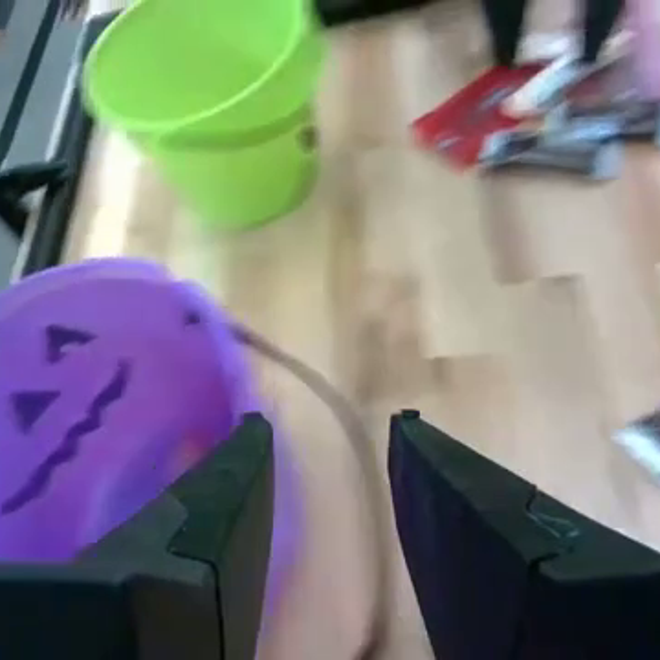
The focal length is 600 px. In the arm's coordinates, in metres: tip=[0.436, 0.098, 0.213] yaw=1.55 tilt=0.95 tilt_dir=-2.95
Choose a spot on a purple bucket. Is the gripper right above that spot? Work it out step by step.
Purple bucket: pixel (54, 440)
Going straight down, the gripper lands at: (431, 609)
Offset right in the image ≈ -0.193 m
Offset up in the image ≈ 0.089 m
Image right, in the arm's axes = (cos(yaw), sin(yaw)) = (cos(1.55), sin(1.55)) = (0.021, 1.000)
Image up, in the arm's axes = (-sin(yaw), cos(yaw)) = (-1.000, 0.021)
Move = offset right × image right + offset up × image up = -0.193 × (0.021, 1.000) + 0.089 × (-1.000, 0.021) = (-0.093, -0.191) m
Target = tip + move = (0.436, 0.098) + (-0.093, -0.191) = (0.343, -0.093) m
Distance to move = √((-0.093)² + (-0.191)²) = 0.212 m
Lined up (within 0.02 m)? 0.212 ≥ 0.02, so no
